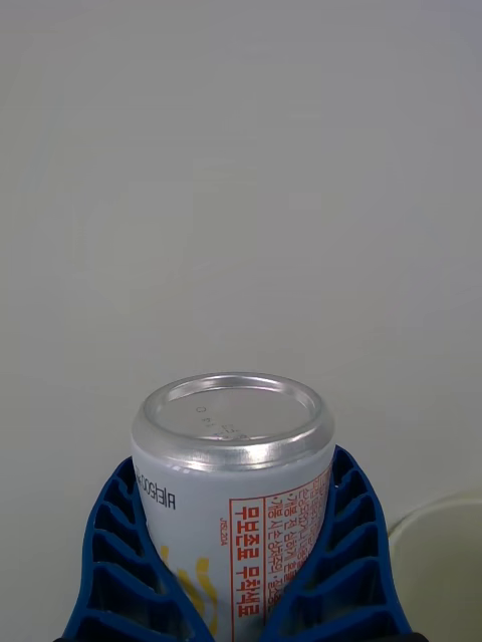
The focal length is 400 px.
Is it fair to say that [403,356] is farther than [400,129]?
Yes

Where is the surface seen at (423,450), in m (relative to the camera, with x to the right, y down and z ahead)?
(0.138, 0.096, 0.295)

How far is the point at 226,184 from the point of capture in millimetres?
212

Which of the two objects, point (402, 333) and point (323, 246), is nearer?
point (323, 246)

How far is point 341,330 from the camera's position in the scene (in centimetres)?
24.3

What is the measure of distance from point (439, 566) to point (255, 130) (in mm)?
350

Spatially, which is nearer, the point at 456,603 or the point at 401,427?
the point at 401,427

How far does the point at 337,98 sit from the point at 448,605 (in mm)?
391

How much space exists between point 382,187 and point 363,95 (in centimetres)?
5.3

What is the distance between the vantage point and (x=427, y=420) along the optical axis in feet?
0.948

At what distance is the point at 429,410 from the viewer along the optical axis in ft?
0.942

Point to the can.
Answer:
[234, 483]

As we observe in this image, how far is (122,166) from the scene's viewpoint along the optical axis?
0.654 ft

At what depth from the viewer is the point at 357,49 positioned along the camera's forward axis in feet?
0.728

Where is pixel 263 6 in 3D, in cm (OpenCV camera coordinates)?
(1.3, -16.8, 20.8)

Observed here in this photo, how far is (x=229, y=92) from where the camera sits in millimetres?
209

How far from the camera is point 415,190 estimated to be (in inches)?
9.66

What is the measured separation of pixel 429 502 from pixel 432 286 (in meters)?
0.172
